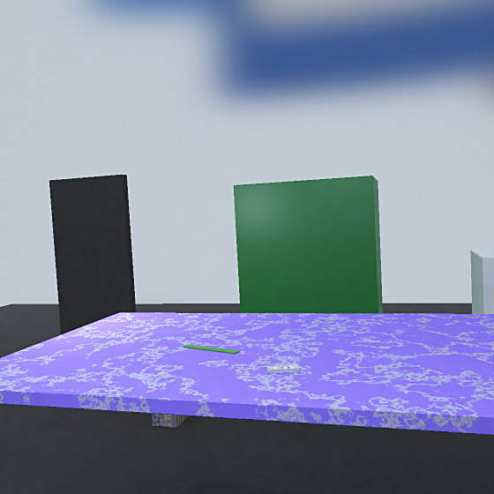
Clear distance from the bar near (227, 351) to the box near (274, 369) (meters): 0.156 meters
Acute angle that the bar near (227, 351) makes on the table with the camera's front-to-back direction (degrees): 56 deg
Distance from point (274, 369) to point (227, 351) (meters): 0.206 meters
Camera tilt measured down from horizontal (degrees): 4 deg
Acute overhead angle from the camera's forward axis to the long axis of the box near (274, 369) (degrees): 88 deg
